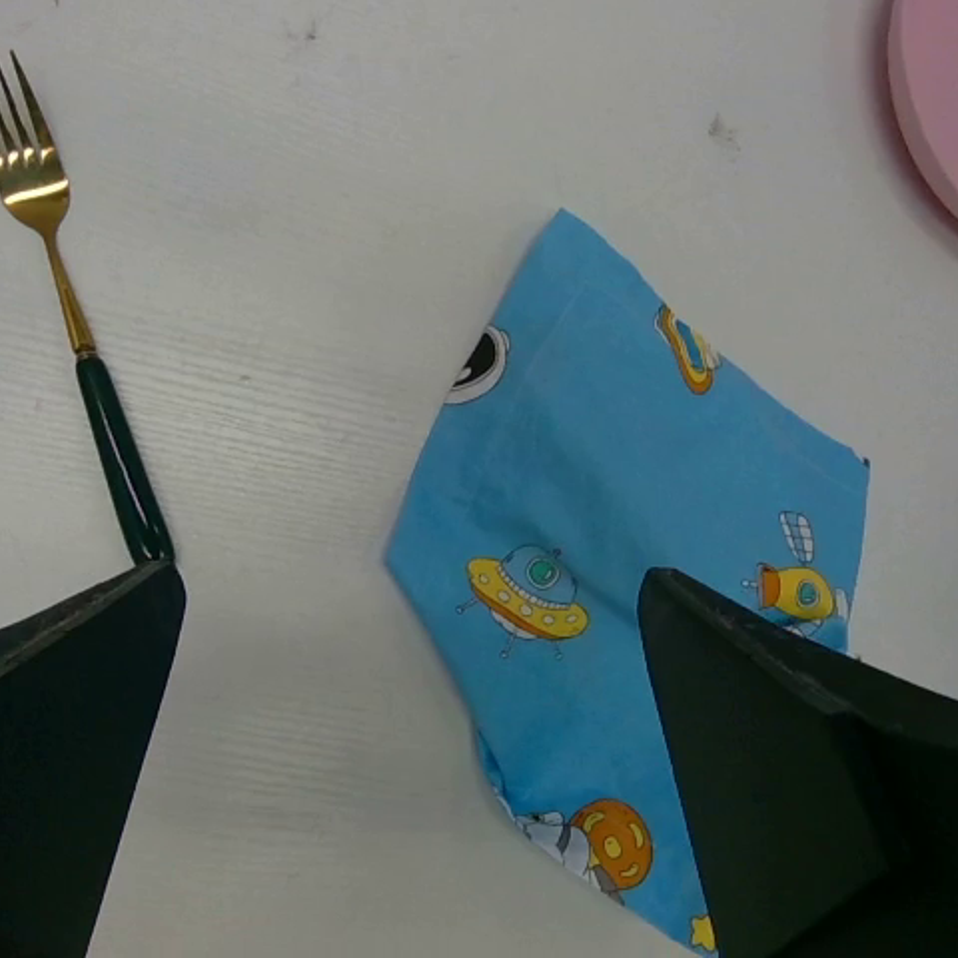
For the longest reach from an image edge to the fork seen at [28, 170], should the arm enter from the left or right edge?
Right

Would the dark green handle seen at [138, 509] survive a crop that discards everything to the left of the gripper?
No

